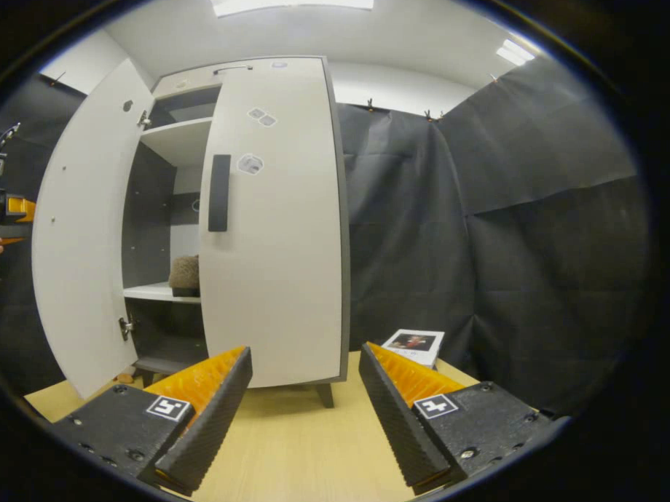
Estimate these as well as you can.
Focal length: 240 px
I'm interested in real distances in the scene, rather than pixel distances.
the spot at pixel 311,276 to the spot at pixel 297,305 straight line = 2.4 inches
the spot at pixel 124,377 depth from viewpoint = 13.2 inches
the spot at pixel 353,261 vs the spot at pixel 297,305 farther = the spot at pixel 353,261
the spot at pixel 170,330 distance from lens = 21.9 inches
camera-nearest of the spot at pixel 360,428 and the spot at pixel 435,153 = the spot at pixel 360,428
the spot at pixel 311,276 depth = 16.1 inches
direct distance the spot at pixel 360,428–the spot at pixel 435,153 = 53.4 inches
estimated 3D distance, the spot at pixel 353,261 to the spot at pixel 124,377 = 39.0 inches
